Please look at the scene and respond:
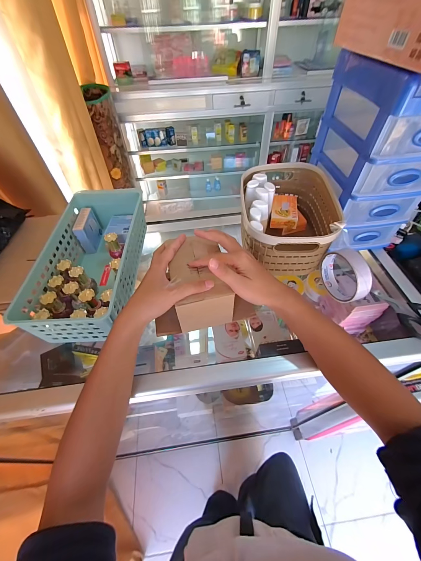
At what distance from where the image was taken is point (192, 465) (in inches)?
42.72

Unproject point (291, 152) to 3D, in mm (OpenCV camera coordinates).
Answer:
(565, -895, 1657)

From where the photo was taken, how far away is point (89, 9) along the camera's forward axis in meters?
1.11

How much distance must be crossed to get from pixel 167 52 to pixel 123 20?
312 mm

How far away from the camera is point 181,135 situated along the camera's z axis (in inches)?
60.05

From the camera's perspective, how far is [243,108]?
1.41 metres

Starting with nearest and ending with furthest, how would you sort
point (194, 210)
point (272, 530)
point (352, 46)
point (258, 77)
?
point (352, 46) → point (272, 530) → point (258, 77) → point (194, 210)

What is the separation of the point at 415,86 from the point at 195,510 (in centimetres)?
142.4

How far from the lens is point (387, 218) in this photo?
0.42 m

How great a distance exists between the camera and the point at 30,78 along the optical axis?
2.439 feet

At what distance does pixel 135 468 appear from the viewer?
108.1 cm

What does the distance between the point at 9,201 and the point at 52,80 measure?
46.9 centimetres

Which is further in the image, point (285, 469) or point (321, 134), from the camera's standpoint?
point (285, 469)

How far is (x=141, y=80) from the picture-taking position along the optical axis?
1378 millimetres

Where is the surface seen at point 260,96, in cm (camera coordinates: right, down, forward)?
(28.4, -104.7, 134.3)

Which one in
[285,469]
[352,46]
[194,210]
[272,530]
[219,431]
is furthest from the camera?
[194,210]

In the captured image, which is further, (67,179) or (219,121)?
(219,121)

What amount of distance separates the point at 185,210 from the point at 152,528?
184.7 cm

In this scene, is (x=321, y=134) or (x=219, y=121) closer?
(x=321, y=134)

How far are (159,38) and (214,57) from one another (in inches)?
13.49

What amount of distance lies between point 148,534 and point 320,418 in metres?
0.85

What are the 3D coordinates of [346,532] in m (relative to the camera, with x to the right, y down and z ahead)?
(0.531, 0.984, 0.922)

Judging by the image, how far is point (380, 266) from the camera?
0.44 meters
